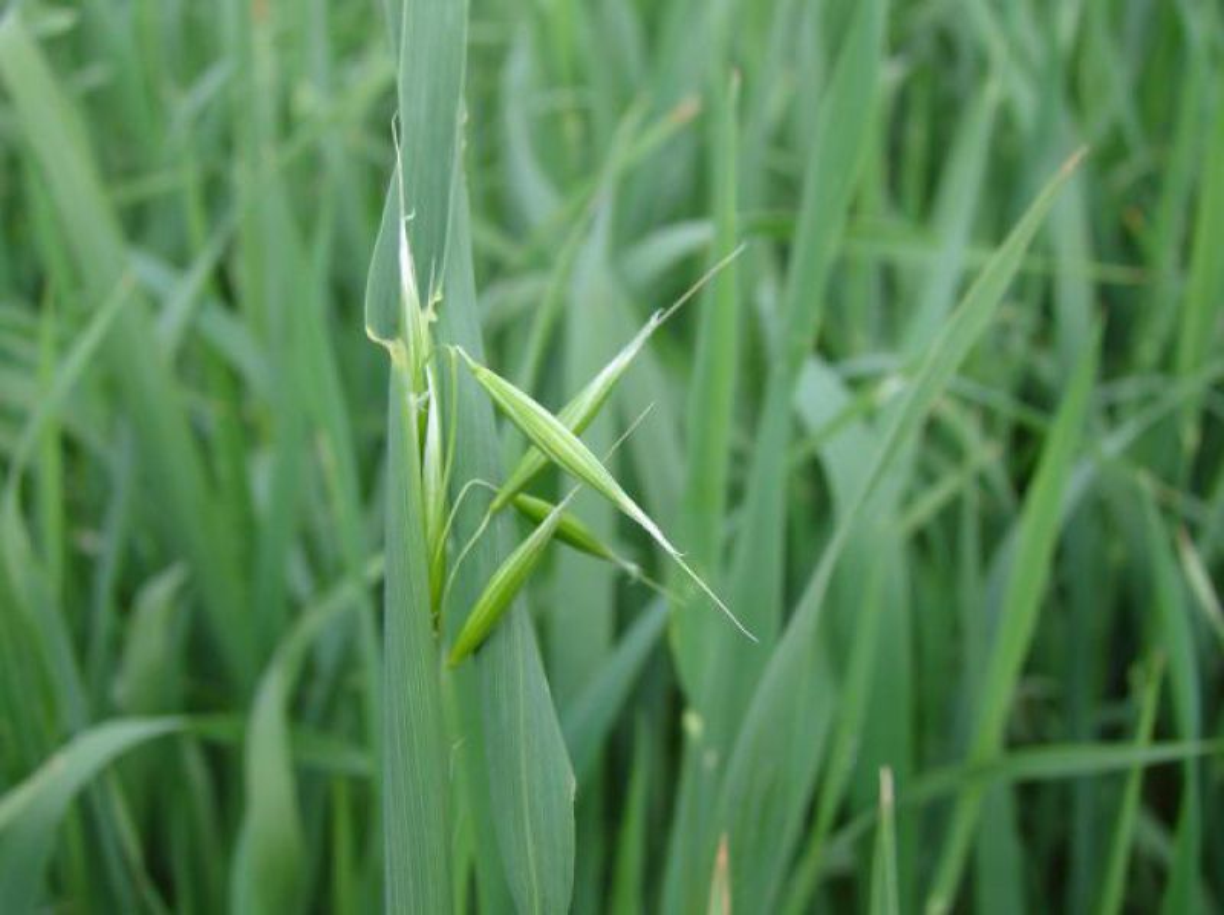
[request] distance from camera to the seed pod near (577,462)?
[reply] The depth is 20 centimeters.
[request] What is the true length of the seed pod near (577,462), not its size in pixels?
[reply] Looks like 4 centimeters.
